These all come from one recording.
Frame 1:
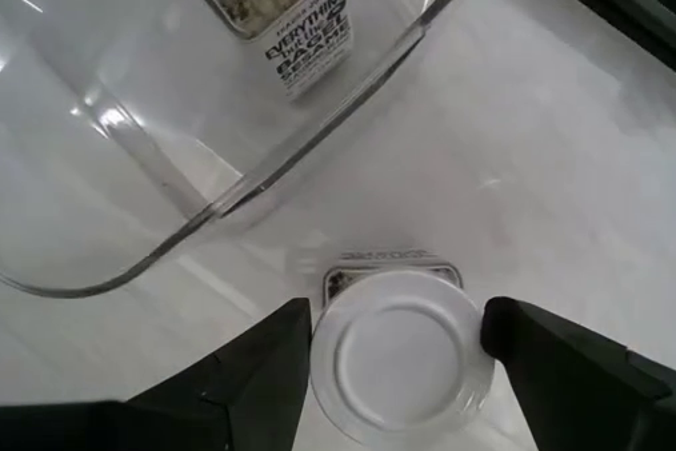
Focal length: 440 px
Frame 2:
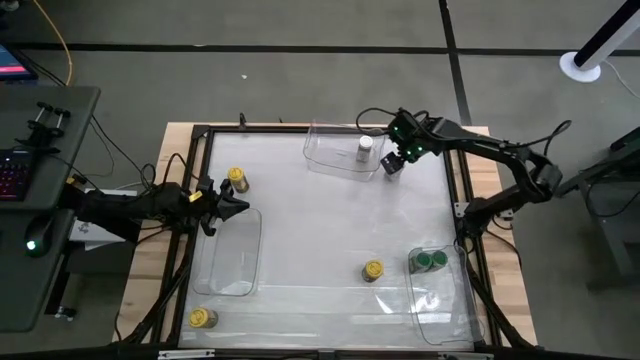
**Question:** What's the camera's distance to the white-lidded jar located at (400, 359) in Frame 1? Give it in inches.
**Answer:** 4 inches

